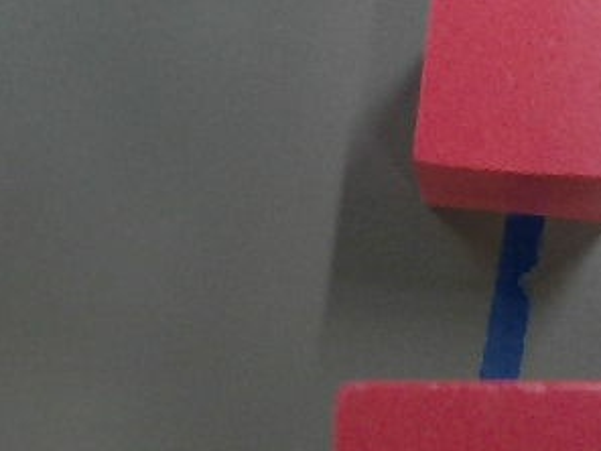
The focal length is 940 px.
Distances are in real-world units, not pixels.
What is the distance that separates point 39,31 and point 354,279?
11.6cm

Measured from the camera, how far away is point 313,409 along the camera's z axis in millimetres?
247

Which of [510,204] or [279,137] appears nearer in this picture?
[510,204]

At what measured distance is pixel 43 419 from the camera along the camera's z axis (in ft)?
0.848

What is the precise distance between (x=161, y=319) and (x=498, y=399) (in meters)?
0.130

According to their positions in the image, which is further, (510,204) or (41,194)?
(41,194)

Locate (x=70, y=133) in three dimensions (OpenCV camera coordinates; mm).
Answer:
(-64, -26, 270)

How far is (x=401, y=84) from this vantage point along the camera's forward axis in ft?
0.837

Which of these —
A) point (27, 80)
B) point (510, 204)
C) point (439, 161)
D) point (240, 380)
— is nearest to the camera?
point (439, 161)

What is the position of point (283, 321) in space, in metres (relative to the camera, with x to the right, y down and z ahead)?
(-0.004, 0.025, 0.251)

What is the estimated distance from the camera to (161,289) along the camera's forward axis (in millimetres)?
258

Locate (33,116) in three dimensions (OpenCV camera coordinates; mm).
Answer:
(-74, -31, 272)

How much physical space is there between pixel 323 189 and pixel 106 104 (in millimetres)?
67

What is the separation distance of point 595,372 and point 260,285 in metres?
0.089

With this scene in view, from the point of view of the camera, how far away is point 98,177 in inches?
10.48

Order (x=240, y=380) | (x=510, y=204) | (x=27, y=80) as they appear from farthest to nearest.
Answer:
(x=27, y=80) → (x=240, y=380) → (x=510, y=204)

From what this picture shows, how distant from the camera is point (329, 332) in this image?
24.9cm

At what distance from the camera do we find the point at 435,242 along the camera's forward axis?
0.811 ft

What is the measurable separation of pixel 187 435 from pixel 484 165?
4.26 inches

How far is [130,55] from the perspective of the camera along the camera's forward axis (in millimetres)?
270

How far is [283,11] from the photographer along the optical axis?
10.40 inches

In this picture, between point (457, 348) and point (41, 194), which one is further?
point (41, 194)

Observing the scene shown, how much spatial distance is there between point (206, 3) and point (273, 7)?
0.020 metres
